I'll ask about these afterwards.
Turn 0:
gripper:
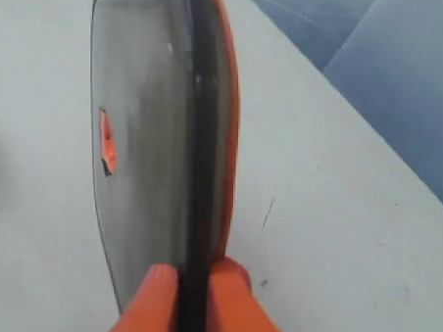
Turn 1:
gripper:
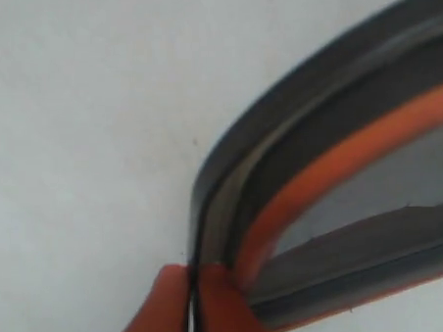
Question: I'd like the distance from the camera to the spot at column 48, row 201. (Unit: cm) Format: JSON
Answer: {"answer_cm": 16.0}

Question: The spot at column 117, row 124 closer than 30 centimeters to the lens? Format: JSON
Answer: {"answer": true}

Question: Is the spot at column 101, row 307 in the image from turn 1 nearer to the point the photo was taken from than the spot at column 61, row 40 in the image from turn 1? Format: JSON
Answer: {"answer": false}

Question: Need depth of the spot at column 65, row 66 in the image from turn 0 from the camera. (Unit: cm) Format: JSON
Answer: {"answer_cm": 39.9}

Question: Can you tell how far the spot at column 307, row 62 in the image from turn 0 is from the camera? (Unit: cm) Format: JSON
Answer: {"answer_cm": 46.3}

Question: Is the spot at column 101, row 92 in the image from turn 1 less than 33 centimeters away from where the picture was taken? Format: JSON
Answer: {"answer": true}

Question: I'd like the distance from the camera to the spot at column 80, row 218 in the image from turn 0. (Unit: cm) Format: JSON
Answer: {"answer_cm": 35.0}

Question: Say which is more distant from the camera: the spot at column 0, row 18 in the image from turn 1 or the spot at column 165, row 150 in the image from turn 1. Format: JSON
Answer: {"answer": "spot at column 165, row 150 in the image from turn 1"}

